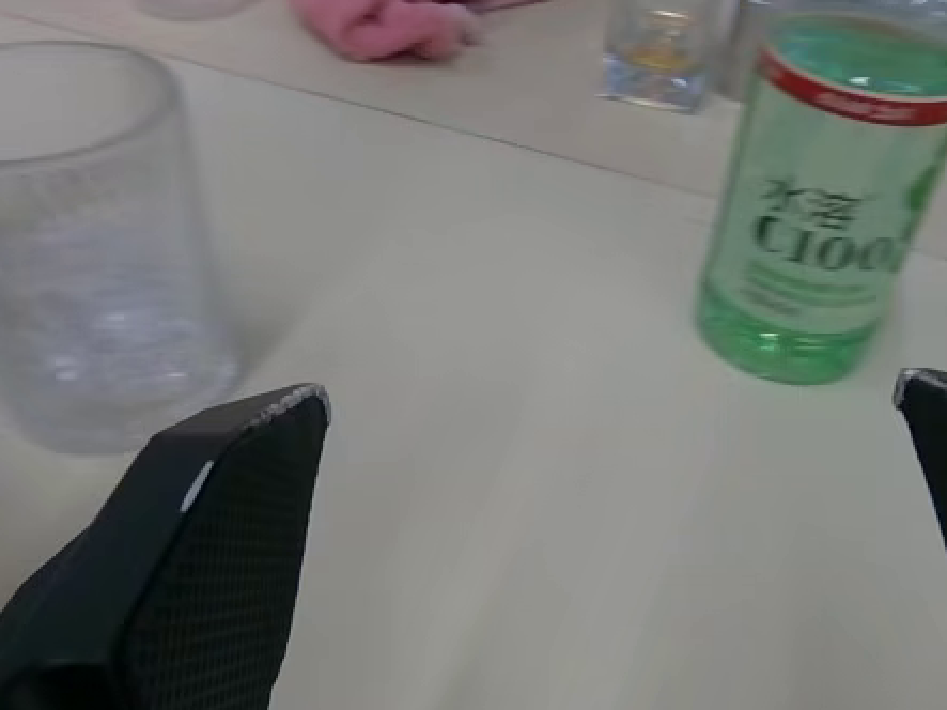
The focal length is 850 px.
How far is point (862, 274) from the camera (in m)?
0.259
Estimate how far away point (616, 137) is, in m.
0.410
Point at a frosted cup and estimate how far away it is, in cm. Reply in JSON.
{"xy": [75, 276], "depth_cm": 20.5}
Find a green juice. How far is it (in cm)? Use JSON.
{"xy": [849, 127], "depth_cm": 23.1}
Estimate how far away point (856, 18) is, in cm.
22.4
